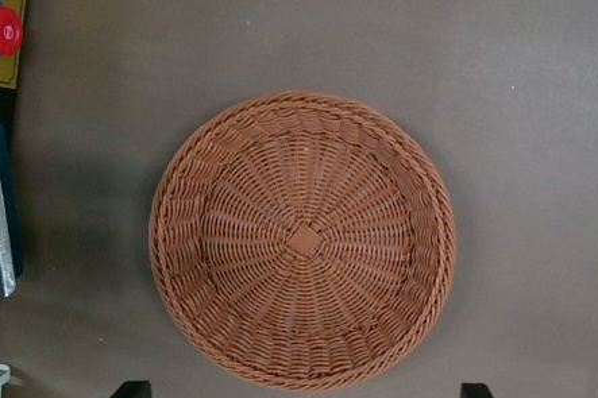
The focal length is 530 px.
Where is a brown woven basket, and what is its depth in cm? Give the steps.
Location: (305, 236)
Opposite edges: (150, 240), (455, 240)
Span in the image = 455 - 150 = 305 px
Physical span ≈ 29.2 cm
Distance from the camera = focal length × physical span / span in the image = 530 × 29.2 / 305 = 50.7 cm
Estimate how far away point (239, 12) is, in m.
0.509
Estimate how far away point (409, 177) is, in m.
0.498
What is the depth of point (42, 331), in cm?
58.3
